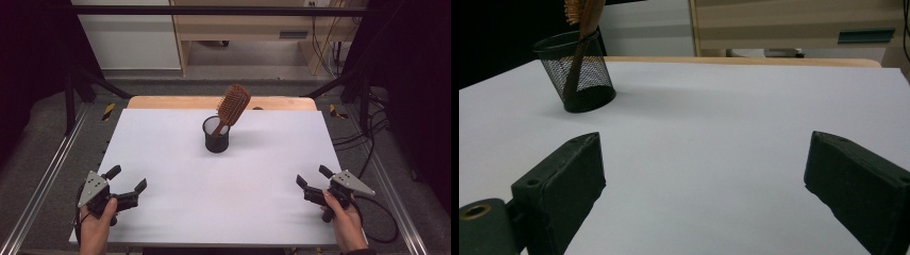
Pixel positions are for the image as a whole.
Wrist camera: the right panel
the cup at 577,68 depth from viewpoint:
12.0 inches
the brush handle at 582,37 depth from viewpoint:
11.8 inches
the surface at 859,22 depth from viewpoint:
44.0 inches
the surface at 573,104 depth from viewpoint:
13.1 inches
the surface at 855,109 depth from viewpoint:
9.7 inches
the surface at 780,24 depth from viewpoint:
50.1 inches
